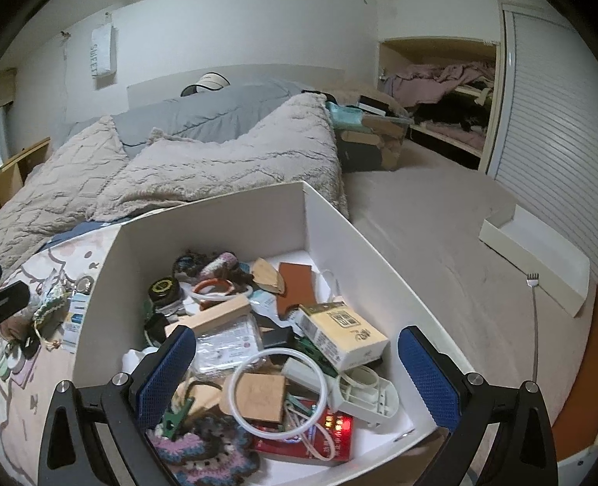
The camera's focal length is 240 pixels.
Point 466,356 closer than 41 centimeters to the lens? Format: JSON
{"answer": true}
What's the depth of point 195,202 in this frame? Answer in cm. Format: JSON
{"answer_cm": 28.3}
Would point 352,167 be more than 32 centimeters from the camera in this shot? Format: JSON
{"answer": true}
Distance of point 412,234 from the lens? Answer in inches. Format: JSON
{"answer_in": 17.6}
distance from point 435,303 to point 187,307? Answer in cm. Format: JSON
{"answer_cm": 33.7}
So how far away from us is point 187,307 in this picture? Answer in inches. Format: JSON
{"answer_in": 9.9}
